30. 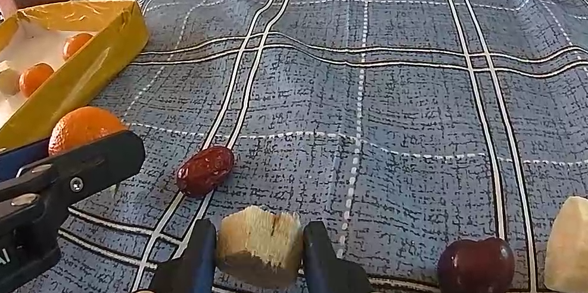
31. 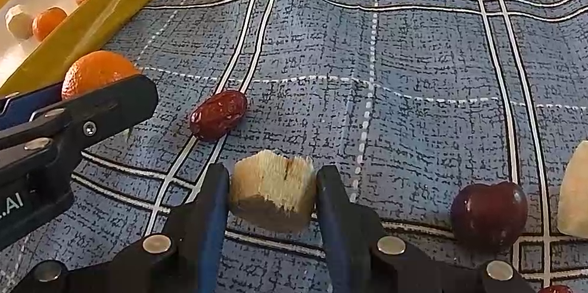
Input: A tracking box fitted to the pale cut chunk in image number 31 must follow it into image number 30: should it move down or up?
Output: Down
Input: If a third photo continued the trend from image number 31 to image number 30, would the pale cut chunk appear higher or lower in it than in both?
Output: Lower
